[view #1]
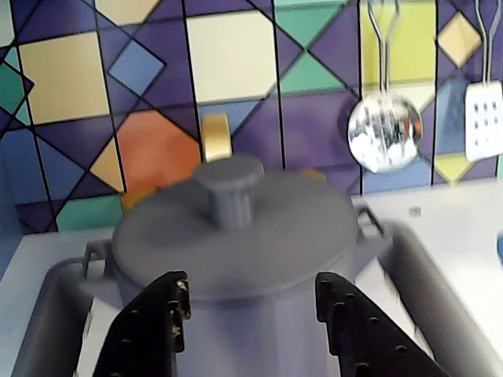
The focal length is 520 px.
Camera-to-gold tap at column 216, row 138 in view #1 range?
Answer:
285mm
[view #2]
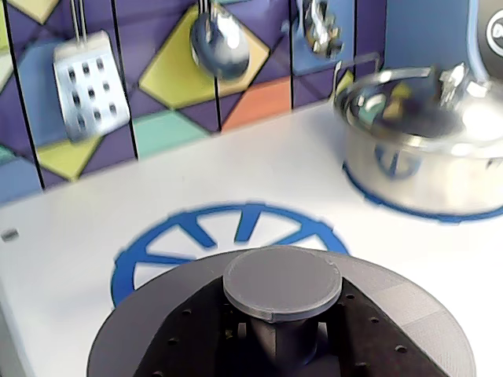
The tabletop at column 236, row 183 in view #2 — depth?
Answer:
326mm
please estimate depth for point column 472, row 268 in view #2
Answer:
245mm
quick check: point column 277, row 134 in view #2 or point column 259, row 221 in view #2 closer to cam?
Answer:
point column 259, row 221 in view #2
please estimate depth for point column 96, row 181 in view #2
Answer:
328mm
